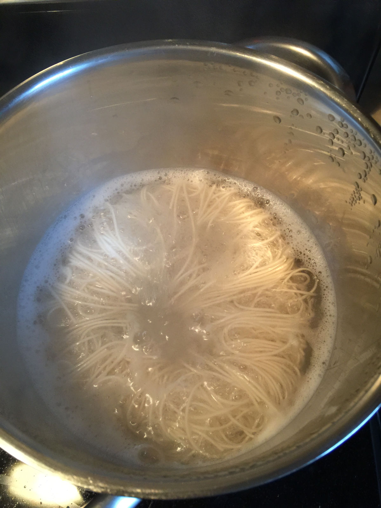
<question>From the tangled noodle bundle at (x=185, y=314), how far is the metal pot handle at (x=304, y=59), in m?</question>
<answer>around 0.193 metres</answer>
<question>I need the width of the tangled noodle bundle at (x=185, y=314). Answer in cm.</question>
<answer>around 18.0 centimetres</answer>
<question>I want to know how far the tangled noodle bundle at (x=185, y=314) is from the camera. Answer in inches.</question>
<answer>around 16.7 inches</answer>
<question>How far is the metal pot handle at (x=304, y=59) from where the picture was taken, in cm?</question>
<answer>around 39.0 centimetres</answer>
